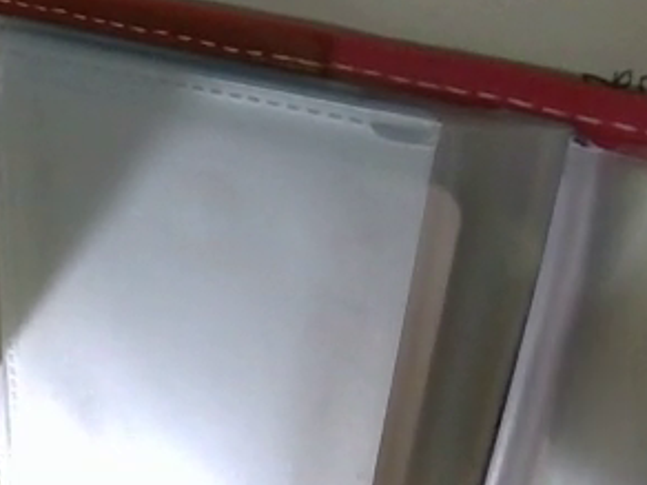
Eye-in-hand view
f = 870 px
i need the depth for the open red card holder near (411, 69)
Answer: ~8.6cm.
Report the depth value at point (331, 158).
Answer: ~8.6cm.
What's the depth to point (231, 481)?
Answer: ~10.5cm.
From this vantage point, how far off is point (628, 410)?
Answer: ~8.7cm.
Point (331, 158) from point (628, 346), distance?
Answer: ~3.3cm.
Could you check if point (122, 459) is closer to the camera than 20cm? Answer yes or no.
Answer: Yes.
